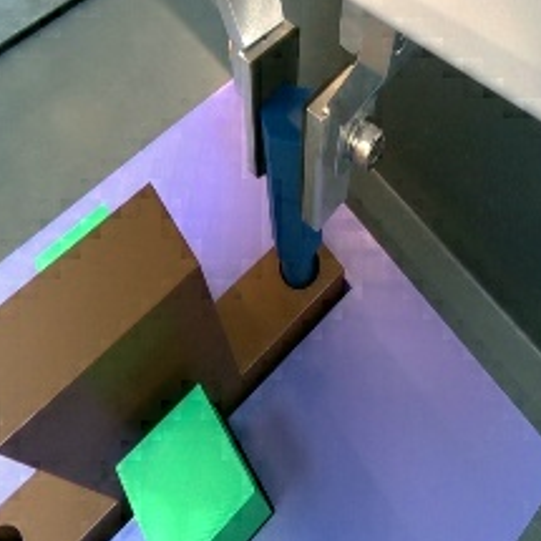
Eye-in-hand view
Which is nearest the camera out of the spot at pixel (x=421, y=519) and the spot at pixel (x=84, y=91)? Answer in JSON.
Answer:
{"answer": "spot at pixel (x=421, y=519)"}
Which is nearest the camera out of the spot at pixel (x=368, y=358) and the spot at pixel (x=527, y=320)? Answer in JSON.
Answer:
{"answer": "spot at pixel (x=368, y=358)"}
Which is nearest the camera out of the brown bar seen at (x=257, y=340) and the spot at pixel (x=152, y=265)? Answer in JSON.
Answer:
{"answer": "spot at pixel (x=152, y=265)"}
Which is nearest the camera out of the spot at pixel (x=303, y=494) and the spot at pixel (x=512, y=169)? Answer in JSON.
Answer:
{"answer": "spot at pixel (x=303, y=494)"}
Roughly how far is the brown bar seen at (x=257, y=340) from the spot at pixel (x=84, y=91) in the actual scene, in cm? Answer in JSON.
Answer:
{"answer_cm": 26.6}
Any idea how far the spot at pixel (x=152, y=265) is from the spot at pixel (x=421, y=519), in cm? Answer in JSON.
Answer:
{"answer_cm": 12.5}
